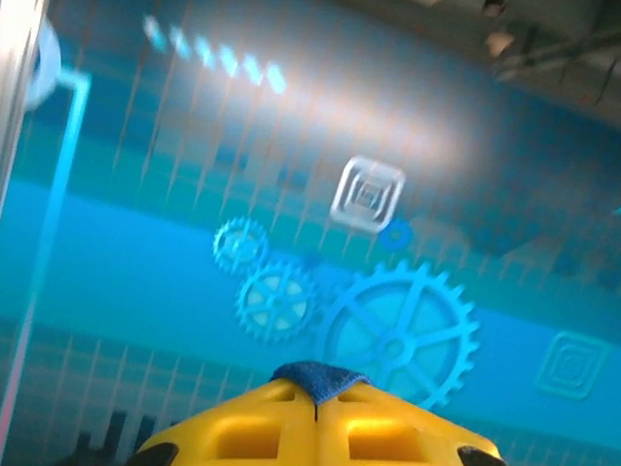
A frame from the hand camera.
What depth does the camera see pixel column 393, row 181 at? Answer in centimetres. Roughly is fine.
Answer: 65
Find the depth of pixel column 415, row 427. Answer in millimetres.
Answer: 69
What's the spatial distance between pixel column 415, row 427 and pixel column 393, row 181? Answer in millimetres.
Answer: 603
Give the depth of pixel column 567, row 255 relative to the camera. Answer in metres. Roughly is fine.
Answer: 0.72
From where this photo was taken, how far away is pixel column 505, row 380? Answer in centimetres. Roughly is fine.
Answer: 75
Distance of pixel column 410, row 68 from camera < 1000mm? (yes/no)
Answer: Yes
